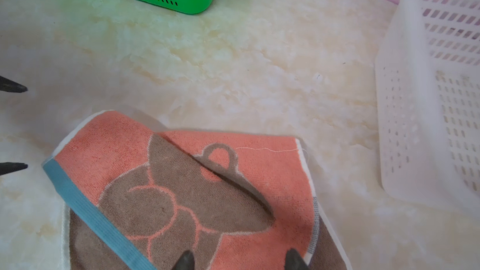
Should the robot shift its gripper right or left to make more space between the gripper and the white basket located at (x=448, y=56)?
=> Left
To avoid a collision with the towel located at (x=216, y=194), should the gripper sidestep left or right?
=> Right
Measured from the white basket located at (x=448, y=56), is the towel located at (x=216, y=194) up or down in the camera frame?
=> Down
